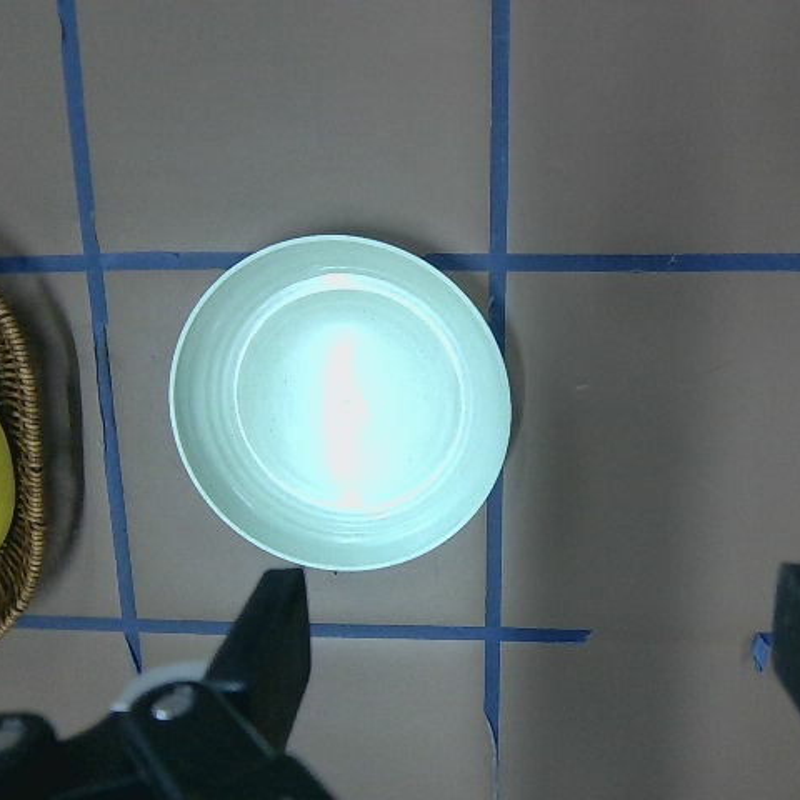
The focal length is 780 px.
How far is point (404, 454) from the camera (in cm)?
46.8
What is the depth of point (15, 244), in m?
0.456
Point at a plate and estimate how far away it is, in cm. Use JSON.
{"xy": [342, 392], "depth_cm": 46.2}
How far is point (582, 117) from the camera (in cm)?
42.9
